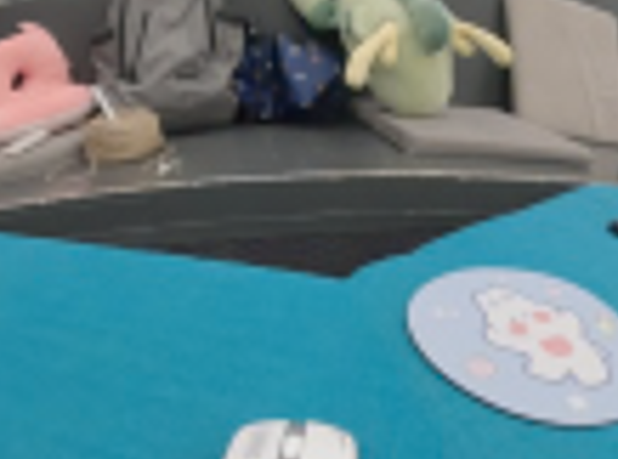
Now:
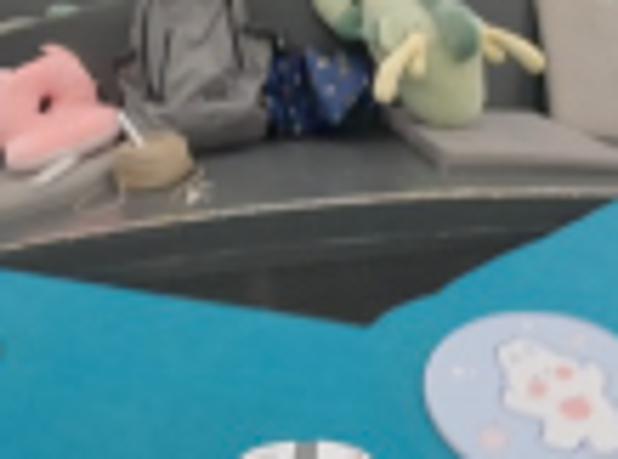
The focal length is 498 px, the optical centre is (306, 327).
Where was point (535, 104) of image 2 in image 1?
[500, 102]
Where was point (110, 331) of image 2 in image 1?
[85, 278]
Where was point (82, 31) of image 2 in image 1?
[57, 11]
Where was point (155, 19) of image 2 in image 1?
[133, 1]
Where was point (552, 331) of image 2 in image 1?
[527, 283]
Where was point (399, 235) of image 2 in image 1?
[368, 211]
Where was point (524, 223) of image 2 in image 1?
[489, 207]
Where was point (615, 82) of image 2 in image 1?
[580, 83]
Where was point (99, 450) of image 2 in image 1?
[76, 381]
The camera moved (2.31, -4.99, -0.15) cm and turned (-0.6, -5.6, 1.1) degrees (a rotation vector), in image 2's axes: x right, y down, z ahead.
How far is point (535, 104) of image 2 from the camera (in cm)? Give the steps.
Match in image 1: (500, 102)
Lens distortion: too large to triangulate
Depth ~ 123.1 cm
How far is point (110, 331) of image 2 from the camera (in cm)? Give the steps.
Match in image 1: (85, 278)
Lens distortion: too large to triangulate
Depth ~ 44.3 cm
